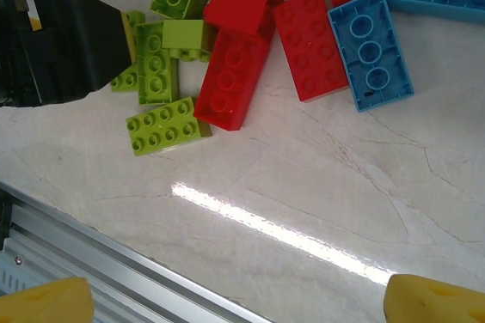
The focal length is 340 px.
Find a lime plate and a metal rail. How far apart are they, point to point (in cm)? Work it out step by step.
Lime plate: at (162, 122), depth ≈ 26.1 cm
Metal rail: at (132, 277), depth ≈ 31.5 cm
Gap in the image plane ≈ 14.4 cm
Depth gap = 31.5 − 26.1 = 5.4 cm
Distance = √(gap in the image plane² + depth gap²) = √(14.4² + 5.4²) = 15.4 cm
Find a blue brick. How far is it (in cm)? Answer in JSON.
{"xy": [371, 49], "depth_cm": 19.7}
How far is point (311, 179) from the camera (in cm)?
24.0
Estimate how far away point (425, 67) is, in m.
0.205
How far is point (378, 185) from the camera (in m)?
0.223
